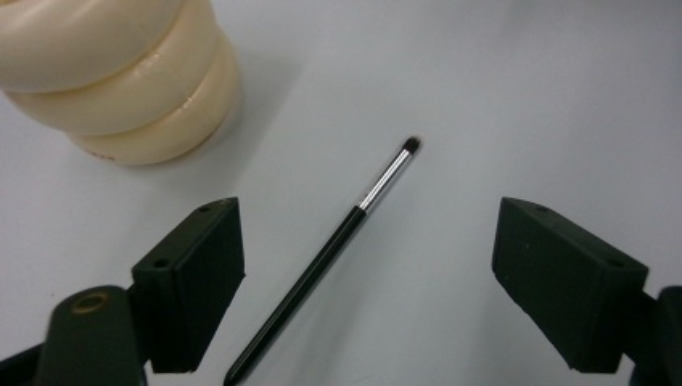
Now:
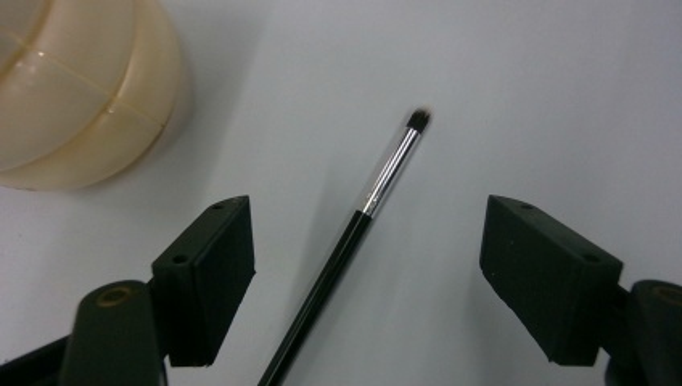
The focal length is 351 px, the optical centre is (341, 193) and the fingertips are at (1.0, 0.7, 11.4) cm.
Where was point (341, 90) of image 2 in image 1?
[354, 118]
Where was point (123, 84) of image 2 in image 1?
[197, 89]
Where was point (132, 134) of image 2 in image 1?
[194, 128]
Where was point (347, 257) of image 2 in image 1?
[331, 256]
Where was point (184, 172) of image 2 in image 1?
[224, 166]
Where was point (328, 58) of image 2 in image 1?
[347, 94]
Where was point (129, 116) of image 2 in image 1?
[196, 113]
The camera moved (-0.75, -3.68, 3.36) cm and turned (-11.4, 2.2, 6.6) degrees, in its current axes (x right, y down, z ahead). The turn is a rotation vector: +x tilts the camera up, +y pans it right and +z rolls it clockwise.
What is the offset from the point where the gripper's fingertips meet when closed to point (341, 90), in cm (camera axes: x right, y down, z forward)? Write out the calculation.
Match in image 1: (354, 118)
Lens distortion: small
With the camera's turn undone = (354, 118) rotated by (11.4, -2.2, -6.6) degrees = (327, 41)
Parallax in y = 41 - 90 = -49 px
Pixels from centre = 41 - 193 = -152 px
Depth = (focal length × move down - pixels from centre × move ahead) / parallax = (351 × (-3.68) - (-152) × 3.36) / (-49) = (-1291.68 - (-510.72)) / (-49) = -780.96 / (-49) = 15.9 cm
Right of the camera = (x - centre x) × depth / focal length = (341 - 341) × 15.9 / 351 = 0.0 cm
Down from the camera = (y - centre y) × depth / focal length = (90 - 193) × 15.9 / 351 = -4.7 cm
From the fingertips = (right, down, depth) - fingertips = (0.0, -4.7, 15.9) - (1.0, 0.7, 11.4) = (-1.0, -5.4, 4.5) cm
Between the fingers? no
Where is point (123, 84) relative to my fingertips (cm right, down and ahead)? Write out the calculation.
Match in image 1: (197, 89)
Lens distortion: small
With the camera's turn undone = (197, 89) rotated by (11.4, -2.2, -6.6) degrees = (152, 25)
Parallax in y = 25 - 84 = -59 px
Pixels from centre = 25 - 193 = -168 px
Depth = (focal length × move down - pixels from centre × move ahead) / parallax = (351 × (-3.68) - (-168) × 3.36) / (-59) = (-1291.68 - (-564.48)) / (-59) = -727.2 / (-59) = 12.3 cm
Right of the camera = (x - centre x) × depth / focal length = (123 - 341) × 12.3 / 351 = -7.6 cm
Down from the camera = (y - centre y) × depth / focal length = (84 - 193) × 12.3 / 351 = -3.8 cm
From the fingertips = (right, down, depth) - fingertips = (-7.6, -3.8, 12.3) - (1.0, 0.7, 11.4) = (-8.6, -4.5, 0.9) cm
Between the fingers? no
